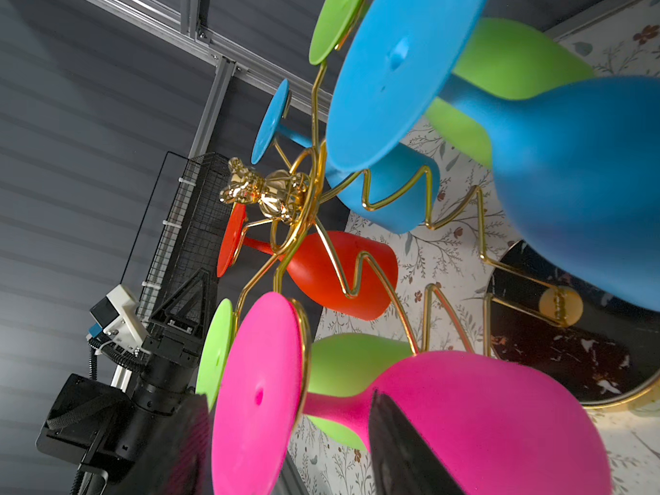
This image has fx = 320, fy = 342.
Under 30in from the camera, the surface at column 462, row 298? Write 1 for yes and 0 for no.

1

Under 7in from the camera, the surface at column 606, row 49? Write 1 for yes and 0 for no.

0

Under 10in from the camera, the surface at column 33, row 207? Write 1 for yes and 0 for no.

0

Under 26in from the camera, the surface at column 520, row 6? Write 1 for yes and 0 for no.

1

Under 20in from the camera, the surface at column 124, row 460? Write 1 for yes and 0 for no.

1

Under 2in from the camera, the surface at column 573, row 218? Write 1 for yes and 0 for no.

0

